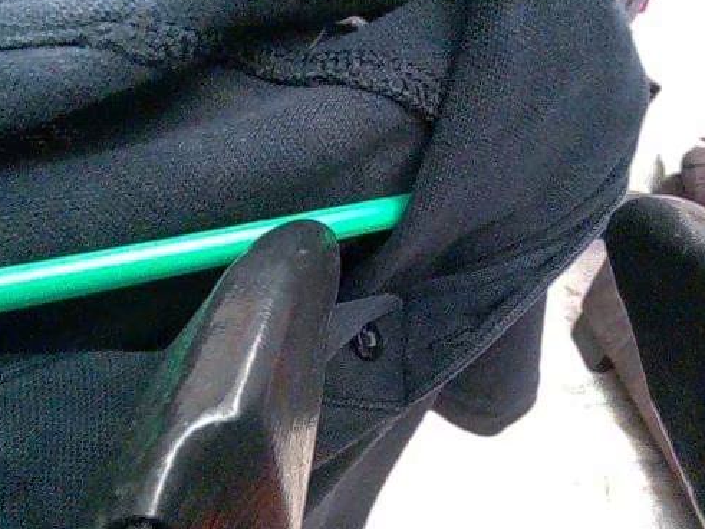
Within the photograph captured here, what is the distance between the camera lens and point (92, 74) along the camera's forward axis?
85mm

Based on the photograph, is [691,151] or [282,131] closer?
[282,131]

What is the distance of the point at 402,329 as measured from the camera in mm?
120

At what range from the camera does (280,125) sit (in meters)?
0.095

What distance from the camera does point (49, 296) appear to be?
8.6 cm

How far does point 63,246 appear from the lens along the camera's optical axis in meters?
0.090

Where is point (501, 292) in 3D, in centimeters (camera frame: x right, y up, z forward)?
(3.0, -0.6, 11.3)

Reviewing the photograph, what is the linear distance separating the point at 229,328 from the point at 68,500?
1.73 inches

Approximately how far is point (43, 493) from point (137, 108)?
60mm

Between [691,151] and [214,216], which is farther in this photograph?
[691,151]

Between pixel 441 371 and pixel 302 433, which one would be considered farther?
pixel 441 371

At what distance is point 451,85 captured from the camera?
94 mm

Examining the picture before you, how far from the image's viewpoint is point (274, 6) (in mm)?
92

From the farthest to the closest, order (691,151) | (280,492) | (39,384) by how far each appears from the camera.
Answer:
(691,151) > (39,384) > (280,492)

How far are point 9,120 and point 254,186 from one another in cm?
3.6

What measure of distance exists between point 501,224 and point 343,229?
3.1 cm

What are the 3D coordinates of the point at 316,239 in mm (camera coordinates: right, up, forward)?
(-6, 4, 94)

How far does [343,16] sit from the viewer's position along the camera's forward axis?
0.097m

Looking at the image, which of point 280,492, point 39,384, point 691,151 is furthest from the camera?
point 691,151

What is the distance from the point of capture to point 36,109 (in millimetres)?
85

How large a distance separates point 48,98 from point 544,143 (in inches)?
3.17

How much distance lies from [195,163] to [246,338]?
1.55 inches

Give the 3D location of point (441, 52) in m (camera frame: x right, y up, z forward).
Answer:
(0.015, 0.036, 0.095)
